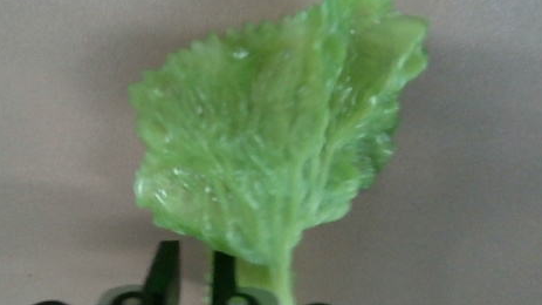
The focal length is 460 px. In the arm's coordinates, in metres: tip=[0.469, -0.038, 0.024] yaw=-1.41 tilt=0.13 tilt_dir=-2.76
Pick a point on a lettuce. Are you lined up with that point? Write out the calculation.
Lettuce: pixel (280, 144)
Going straight down, the gripper lands at: (198, 245)
Offset right in the picture ~ 0.028 m
Offset up in the picture ~ 0.058 m
Picture right, in the arm's axes = (cos(yaw), sin(yaw)) = (cos(-1.41), sin(-1.41)) = (0.160, -0.987)
Picture up, in the arm's axes = (-sin(yaw), cos(yaw)) = (0.987, 0.160)
Move = offset right * picture right + offset up * picture up = 0.028 * (0.160, -0.987) + 0.058 * (0.987, 0.160) = (0.062, -0.018) m
Target = tip + move = (0.469, -0.038) + (0.062, -0.018) = (0.531, -0.056) m
Length of the move = sqrt(0.062**2 + (-0.018)**2) = 0.065 m
Lined up (within 0.02 m)? 0.065 >= 0.02, so no
